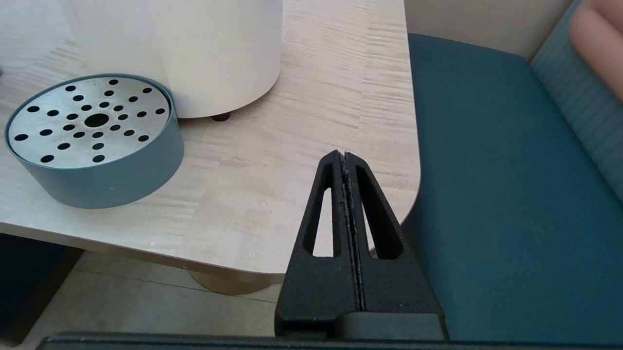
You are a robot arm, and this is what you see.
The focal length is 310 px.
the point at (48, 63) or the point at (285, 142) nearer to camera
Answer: The point at (285, 142)
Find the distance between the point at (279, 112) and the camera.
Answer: Approximately 35.5 centimeters
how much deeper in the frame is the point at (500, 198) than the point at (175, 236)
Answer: Approximately 43.2 centimeters
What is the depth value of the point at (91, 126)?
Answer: Approximately 25.8 centimeters
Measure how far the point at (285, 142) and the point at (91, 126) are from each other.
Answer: Approximately 17.0 centimeters
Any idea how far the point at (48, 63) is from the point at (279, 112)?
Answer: Approximately 30.7 centimeters
